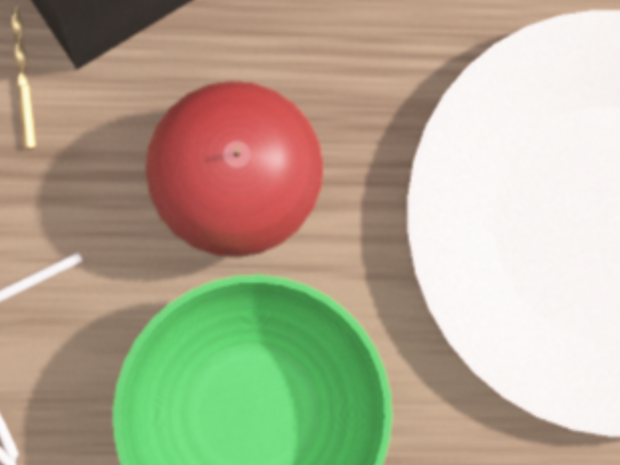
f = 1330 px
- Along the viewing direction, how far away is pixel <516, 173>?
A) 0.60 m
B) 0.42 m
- A)
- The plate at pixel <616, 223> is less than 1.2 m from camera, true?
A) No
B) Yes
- B)
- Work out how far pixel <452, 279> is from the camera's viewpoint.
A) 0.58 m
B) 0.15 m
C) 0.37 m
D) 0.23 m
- A)
